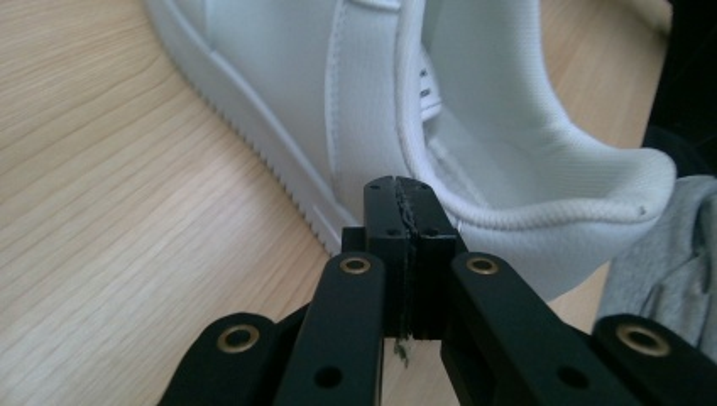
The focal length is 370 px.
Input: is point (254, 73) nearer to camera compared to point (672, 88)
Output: Yes
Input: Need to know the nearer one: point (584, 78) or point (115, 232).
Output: Looks like point (115, 232).
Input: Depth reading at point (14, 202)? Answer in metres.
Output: 0.130 m.
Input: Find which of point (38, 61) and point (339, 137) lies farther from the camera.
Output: I'd go with point (38, 61).
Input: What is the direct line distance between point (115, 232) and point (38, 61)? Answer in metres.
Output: Looks like 0.085 m.
